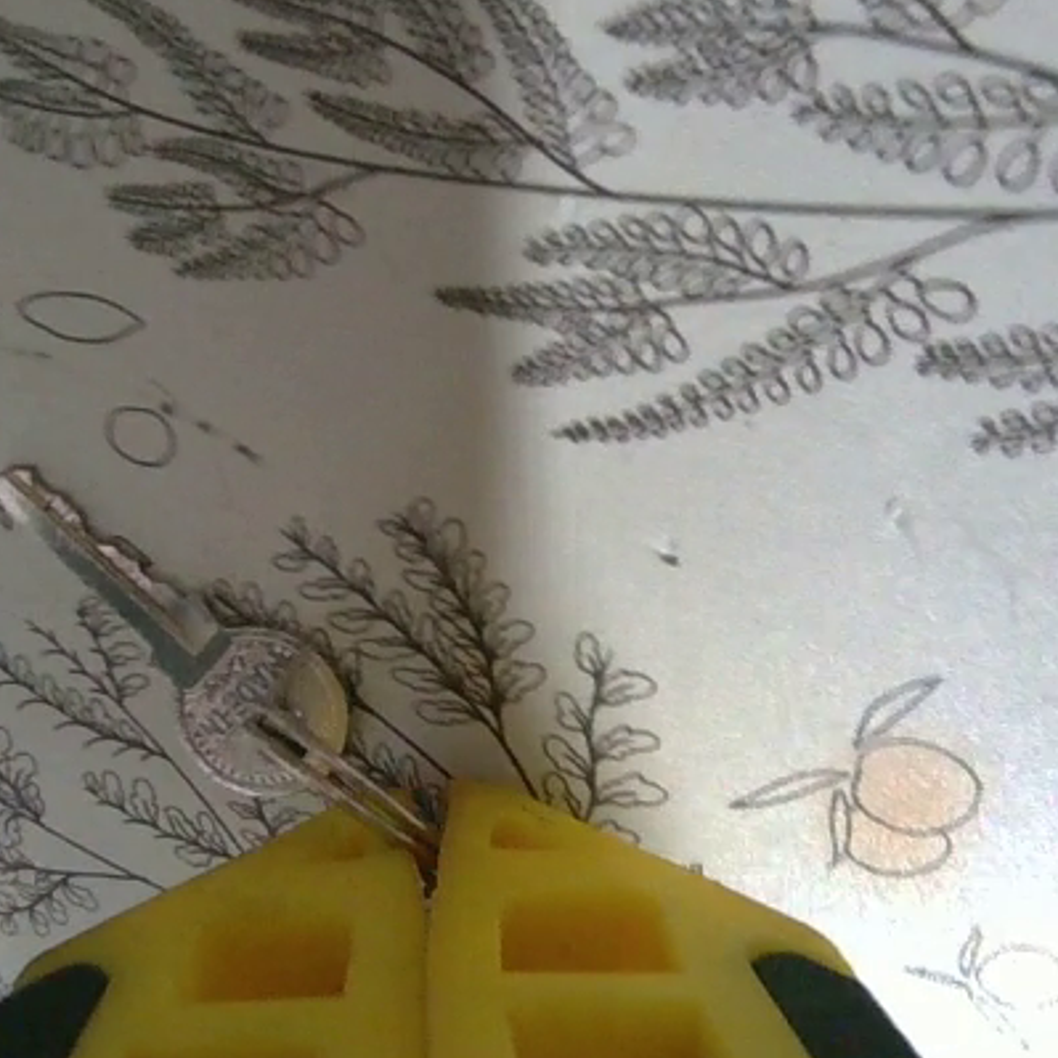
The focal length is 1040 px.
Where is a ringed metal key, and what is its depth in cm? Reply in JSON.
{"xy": [261, 704], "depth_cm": 9.1}
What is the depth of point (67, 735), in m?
0.104
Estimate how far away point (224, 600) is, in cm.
9.3
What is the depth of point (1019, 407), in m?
0.069
